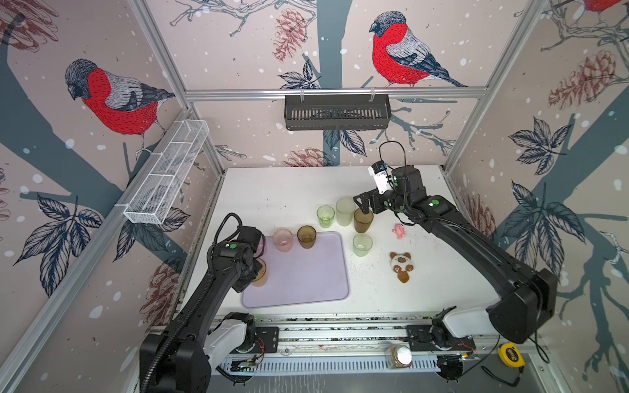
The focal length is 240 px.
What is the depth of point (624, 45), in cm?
51.1
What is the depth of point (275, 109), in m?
1.009
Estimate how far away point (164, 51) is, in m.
0.809
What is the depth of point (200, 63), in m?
0.879
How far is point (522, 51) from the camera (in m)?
0.808
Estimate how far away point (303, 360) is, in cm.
71.5
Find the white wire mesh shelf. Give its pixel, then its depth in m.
(158, 189), 0.744 m
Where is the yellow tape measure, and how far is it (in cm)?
(508, 353), 70.0 cm
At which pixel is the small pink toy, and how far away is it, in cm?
(398, 229), 97.5 cm
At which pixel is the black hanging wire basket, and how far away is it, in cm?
(302, 112), 95.3 cm
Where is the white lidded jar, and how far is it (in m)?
(401, 354), 0.624 m
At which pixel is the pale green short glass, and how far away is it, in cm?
(362, 243), 94.1 cm
